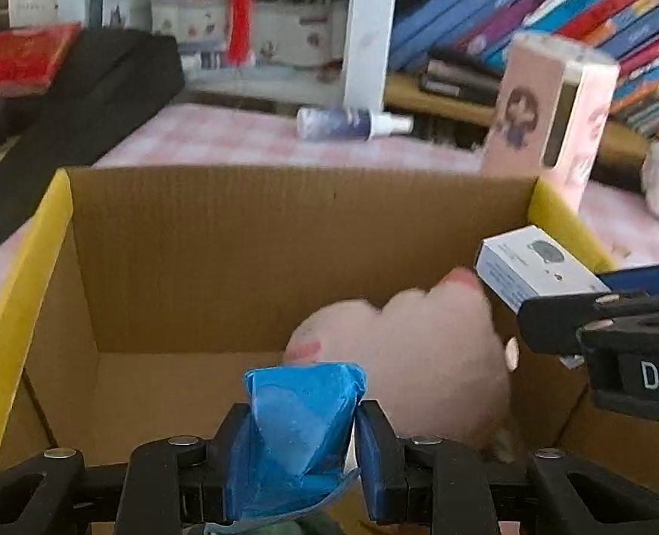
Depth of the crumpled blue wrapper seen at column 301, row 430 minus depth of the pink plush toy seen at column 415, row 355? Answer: approx. -4.3 in
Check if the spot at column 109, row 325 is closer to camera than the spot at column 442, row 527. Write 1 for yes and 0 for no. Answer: 0
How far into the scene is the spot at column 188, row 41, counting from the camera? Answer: approx. 28.1 in
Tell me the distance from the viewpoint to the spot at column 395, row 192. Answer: approx. 10.5 in
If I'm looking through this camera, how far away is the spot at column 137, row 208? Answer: approx. 9.9 in
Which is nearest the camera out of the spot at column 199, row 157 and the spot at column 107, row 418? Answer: the spot at column 107, row 418
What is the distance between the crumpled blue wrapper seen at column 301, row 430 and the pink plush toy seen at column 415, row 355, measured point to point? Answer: approx. 4.6 in
